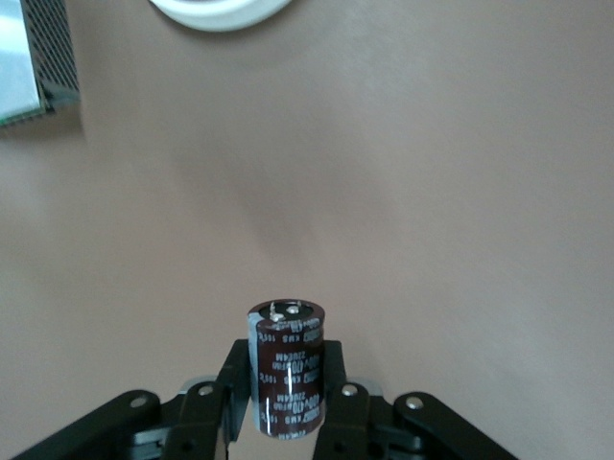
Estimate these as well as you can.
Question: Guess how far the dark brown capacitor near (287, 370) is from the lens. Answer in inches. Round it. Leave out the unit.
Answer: 5

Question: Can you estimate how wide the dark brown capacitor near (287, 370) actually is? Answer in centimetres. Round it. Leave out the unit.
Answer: 3

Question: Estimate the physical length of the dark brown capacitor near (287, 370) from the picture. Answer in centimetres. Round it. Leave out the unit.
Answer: 5

